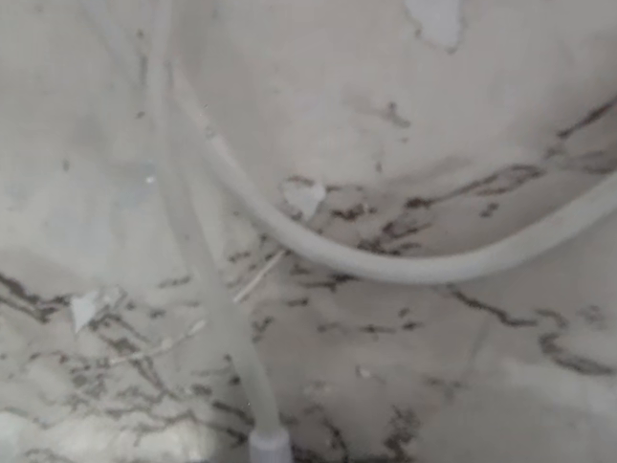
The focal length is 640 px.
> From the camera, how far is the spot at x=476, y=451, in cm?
10.3 centimeters.
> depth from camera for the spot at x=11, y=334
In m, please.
0.104 meters.
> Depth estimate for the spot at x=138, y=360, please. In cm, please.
10.4 centimeters.
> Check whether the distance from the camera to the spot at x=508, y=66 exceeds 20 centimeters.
No.
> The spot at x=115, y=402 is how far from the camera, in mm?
106 millimeters.
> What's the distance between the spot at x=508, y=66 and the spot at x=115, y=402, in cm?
7.7 centimeters.
